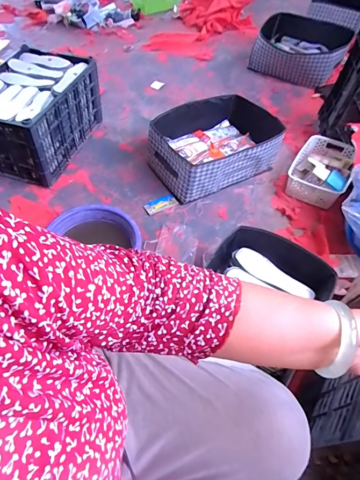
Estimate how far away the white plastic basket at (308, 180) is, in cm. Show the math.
Edge pixels: (331, 138), (309, 204)
Real size ≈ 25.9 cm
Size in pixels = √((331 - 309)² + (204 - 138)²) = 70 px
Focal length ≈ 320 px
Depth = focal length · real size / size in pixels = 320 · 25.9 / 70 = 118.4 cm
